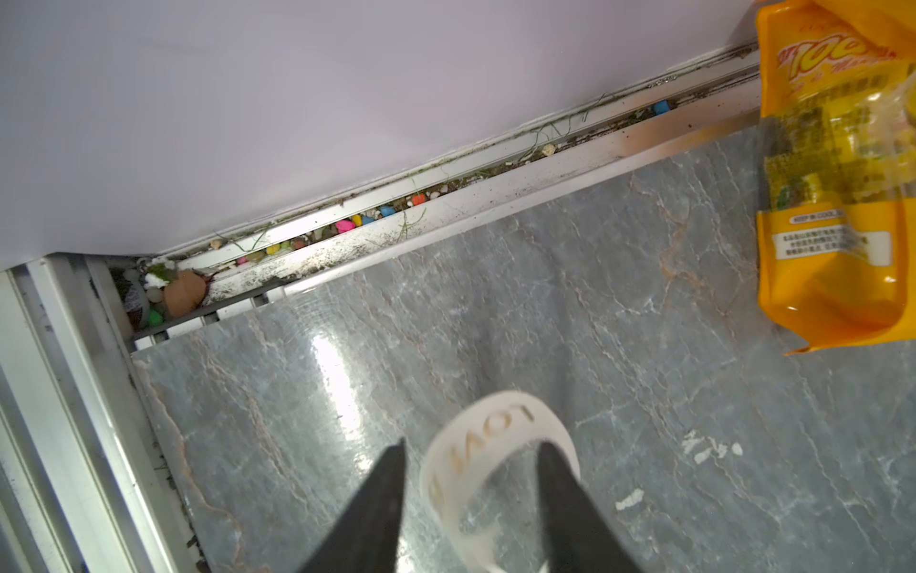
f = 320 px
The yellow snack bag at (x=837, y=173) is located 19 centimetres from the end effector's fingertips.
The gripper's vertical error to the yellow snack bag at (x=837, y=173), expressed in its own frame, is 6 centimetres up.
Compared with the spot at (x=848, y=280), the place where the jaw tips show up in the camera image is lower.
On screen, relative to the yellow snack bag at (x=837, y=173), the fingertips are lower.
